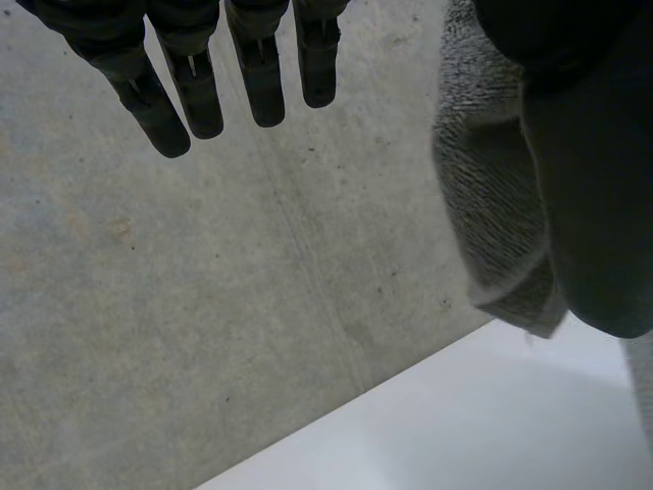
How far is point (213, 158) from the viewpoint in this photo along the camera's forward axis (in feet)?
2.070

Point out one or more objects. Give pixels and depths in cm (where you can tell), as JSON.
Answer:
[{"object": "grey floor", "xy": [205, 307], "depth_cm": 62.1}, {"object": "towel", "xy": [490, 204]}]

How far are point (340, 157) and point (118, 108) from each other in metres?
0.351

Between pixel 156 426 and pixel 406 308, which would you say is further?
pixel 406 308

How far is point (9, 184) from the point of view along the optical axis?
54.8cm

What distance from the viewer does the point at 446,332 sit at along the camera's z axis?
74.8cm

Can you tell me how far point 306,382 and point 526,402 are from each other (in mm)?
330

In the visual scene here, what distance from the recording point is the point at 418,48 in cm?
74.7

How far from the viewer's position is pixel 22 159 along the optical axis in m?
0.553

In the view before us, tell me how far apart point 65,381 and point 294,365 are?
330 mm

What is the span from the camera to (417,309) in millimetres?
731

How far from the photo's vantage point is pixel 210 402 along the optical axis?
619 millimetres

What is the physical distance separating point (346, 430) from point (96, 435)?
1.188ft

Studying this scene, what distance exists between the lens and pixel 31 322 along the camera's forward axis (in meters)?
0.551

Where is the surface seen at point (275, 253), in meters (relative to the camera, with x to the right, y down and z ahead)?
(-0.084, 0.009, 0.656)

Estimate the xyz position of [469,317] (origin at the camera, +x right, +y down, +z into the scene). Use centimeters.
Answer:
(27.2, 13.3, 76.4)

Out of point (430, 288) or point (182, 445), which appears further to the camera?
point (430, 288)

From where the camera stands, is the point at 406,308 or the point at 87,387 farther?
the point at 406,308
